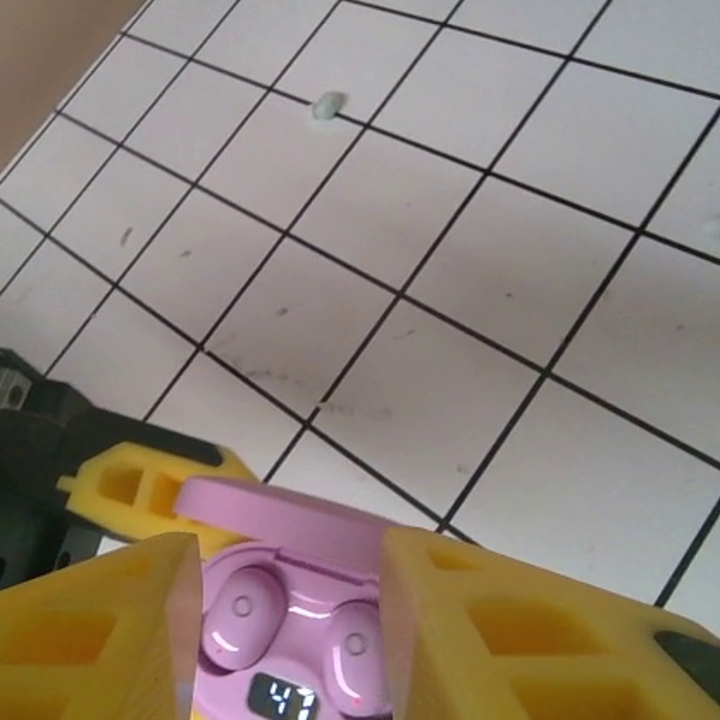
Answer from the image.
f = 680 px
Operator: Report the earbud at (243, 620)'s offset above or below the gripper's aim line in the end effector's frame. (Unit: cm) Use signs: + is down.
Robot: 5.1
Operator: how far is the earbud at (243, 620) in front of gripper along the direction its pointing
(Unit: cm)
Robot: 3.2
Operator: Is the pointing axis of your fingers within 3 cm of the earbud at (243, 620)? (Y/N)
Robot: N
